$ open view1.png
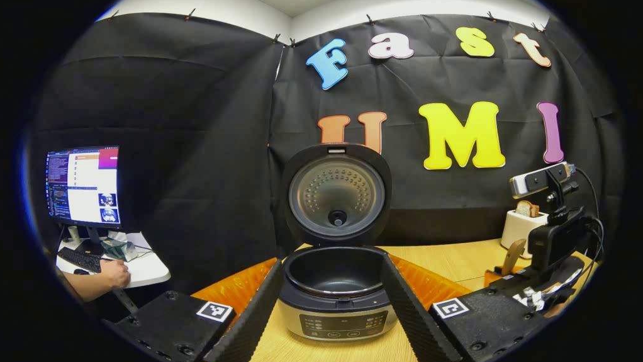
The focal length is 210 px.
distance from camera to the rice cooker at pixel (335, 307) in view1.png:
7.9 inches
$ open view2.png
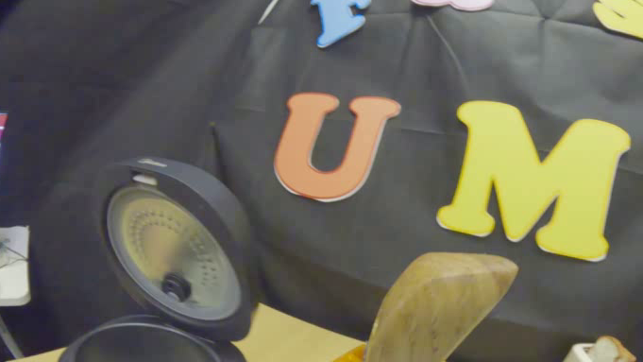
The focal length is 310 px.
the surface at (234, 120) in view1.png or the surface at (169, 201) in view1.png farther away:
The surface at (234, 120) in view1.png
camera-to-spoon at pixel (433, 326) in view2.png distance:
2.9 inches
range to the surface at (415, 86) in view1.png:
25.8 inches
